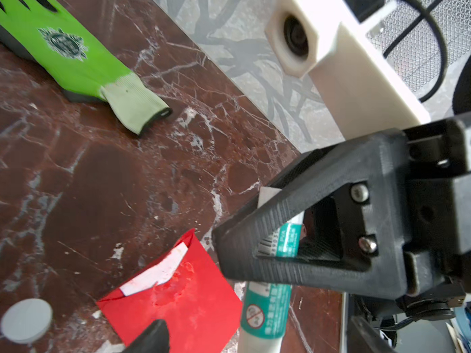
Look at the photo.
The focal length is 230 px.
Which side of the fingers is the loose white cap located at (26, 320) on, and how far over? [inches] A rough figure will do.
left by 6 in
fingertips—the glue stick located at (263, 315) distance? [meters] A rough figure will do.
0.01 m
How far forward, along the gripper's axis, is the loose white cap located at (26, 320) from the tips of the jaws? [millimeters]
37 mm
